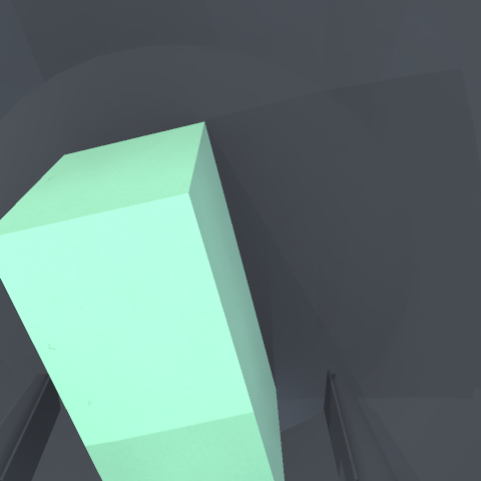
camera to the plate located at x=345, y=178 distance pls
I need it in centimeters. Roughly is fine. Digits only.
13
Left or right: which way must the jaws travel to line up with the plate located at x=345, y=178?
right
Please report the left/right offset of the surface at x=292, y=380 from the gripper. I need it in centimeters. Roughly is fine. Digits only. Count right as positive.
3
Is the block located at x=144, y=311 less than 10 centimetres from where the fingers end?
yes
